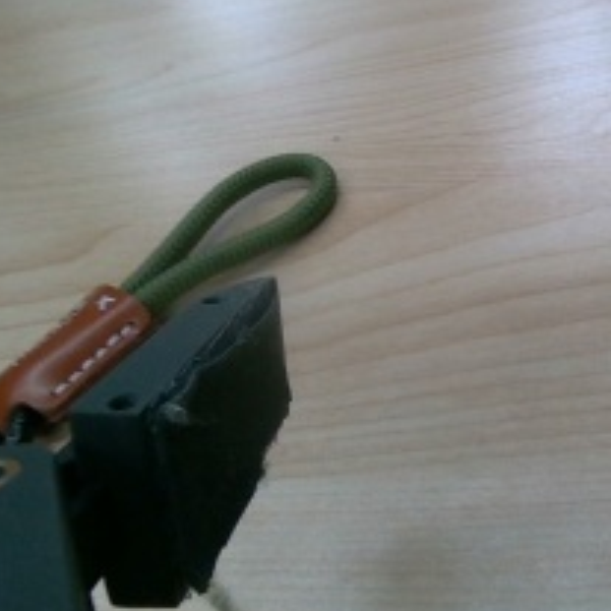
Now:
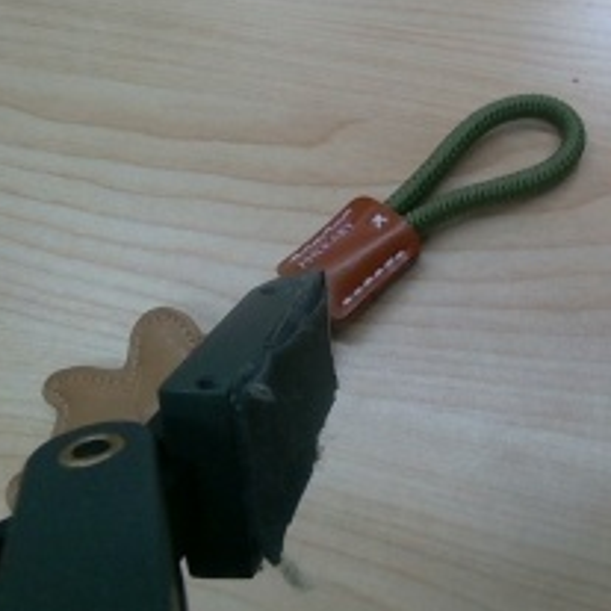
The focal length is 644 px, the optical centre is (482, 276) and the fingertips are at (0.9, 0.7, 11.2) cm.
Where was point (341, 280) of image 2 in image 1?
[55, 368]
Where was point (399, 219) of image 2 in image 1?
[127, 296]
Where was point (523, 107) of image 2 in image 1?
[269, 170]
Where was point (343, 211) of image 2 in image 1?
[79, 304]
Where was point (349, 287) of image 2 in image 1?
[64, 374]
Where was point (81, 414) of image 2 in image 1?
out of view
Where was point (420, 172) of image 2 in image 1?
[159, 250]
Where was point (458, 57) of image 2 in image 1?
[223, 148]
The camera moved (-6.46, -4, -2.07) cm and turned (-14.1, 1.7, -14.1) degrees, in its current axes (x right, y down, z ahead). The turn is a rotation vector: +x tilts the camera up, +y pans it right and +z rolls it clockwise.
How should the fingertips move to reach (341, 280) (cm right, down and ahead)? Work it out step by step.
In image 1: (55, 368)
Lens distortion: small
Corrected for the turn = (55, 368) rotated by (14.1, -1.7, 14.1) degrees = (30, 97)
Parallax in x = 30 - 341 = -311 px
Pixels from centre = 30 - 482 = -452 px
Depth = (focal length * move right - pixels from centre * move ahead) / parallax = (644 * (-6.46) - (-452) * (-2.07)) / (-311) = (-4160.24 - 935.64) / (-311) = -5095.88 / (-311) = 16.4 cm
Right of the camera = (x - centre x) * depth / focal length = (341 - 482) * 16.4 / 644 = -3.6 cm
Down from the camera = (y - centre y) * depth / focal length = (280 - 276) * 16.4 / 644 = 0.1 cm
From the fingertips = (right, down, depth) - fingertips = (-3.6, 0.1, 16.4) - (0.9, 0.7, 11.2) = (-4.5, -0.6, 5.2) cm
Between the fingers? no
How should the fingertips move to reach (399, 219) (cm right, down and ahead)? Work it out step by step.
In image 1: (127, 296)
Lens distortion: small
Corrected for the turn = (127, 296) rotated by (14.1, -1.7, 14.1) degrees = (113, 40)
Parallax in x = 113 - 399 = -286 px
Pixels from centre = 113 - 482 = -369 px
Depth = (focal length * move right - pixels from centre * move ahead) / parallax = (644 * (-6.46) - (-369) * (-2.07)) / (-286) = (-4160.24 - 763.83) / (-286) = -4924.07 / (-286) = 17.2 cm
Right of the camera = (x - centre x) * depth / focal length = (399 - 482) * 17.2 / 644 = -2.2 cm
Down from the camera = (y - centre y) * depth / focal length = (219 - 276) * 17.2 / 644 = -1.5 cm
From the fingertips = (right, down, depth) - fingertips = (-2.2, -1.5, 17.2) - (0.9, 0.7, 11.2) = (-3.1, -2.2, 6.0) cm
Between the fingers? no
